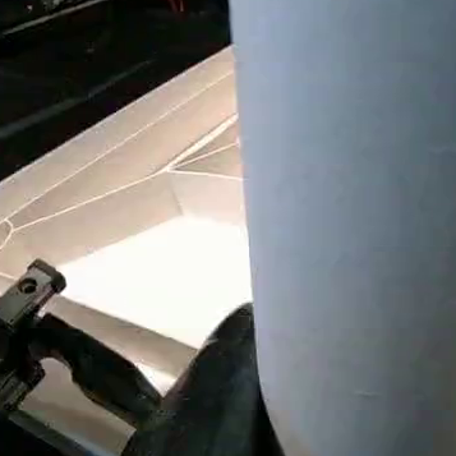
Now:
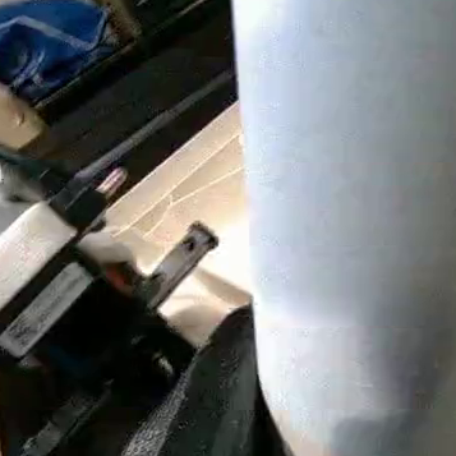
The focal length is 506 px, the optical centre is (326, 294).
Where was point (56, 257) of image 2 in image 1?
out of view
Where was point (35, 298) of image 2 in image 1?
out of view
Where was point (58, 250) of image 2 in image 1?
out of view
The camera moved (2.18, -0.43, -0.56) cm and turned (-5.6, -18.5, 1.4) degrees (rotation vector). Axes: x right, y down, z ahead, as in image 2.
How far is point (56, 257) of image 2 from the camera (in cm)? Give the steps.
Match in image 1: out of view, so can't triangulate
Estimated depth ≈ 20.2 cm
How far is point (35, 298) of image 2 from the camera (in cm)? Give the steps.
Match in image 1: out of view, so can't triangulate
Estimated depth ≈ 20.0 cm
